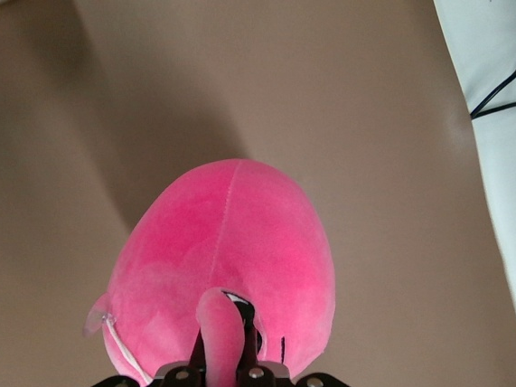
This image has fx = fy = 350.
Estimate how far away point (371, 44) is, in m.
0.42
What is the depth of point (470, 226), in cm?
48.1
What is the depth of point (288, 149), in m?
0.44
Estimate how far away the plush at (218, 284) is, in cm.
20.2
